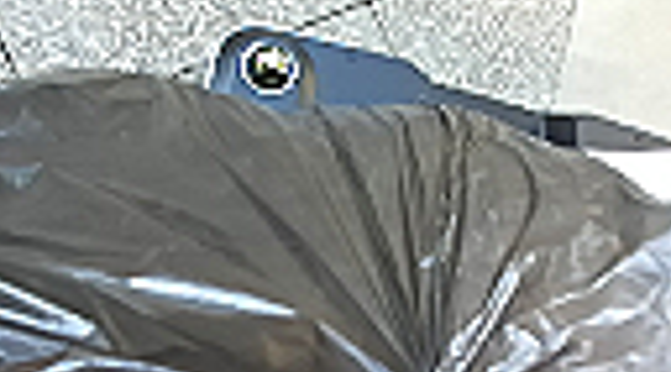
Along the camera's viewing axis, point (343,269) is 12.3 cm out.
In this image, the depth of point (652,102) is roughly 99.1 cm.
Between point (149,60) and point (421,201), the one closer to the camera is point (421,201).
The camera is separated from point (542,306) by 13.4 cm.
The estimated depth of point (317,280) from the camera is 12.2 cm.
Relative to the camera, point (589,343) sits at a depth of 13.4 cm.
